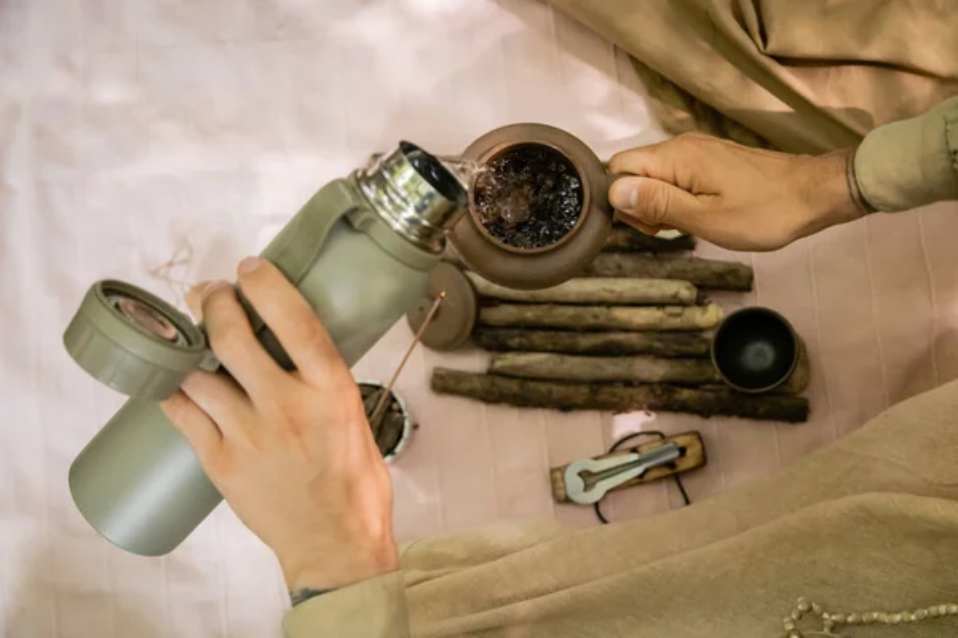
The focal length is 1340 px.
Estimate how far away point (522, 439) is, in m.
0.982
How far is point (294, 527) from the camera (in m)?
0.661
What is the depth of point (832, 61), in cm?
93.9
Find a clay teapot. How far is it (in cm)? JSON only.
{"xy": [561, 241], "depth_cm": 83.4}
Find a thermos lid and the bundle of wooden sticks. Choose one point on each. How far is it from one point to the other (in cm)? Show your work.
Thermos lid: pixel (134, 340), depth ≈ 62.2 cm
Bundle of wooden sticks: pixel (618, 337), depth ≈ 97.7 cm
Offset in the image plane ≈ 26.2 cm
Depth offset = 97.7 − 62.2 = 35.5 cm
Distance = √(offset in the image plane² + depth offset²) = √(26.2² + 35.5²) = 44.1 cm
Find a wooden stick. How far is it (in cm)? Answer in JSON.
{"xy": [617, 397], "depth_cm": 97.6}
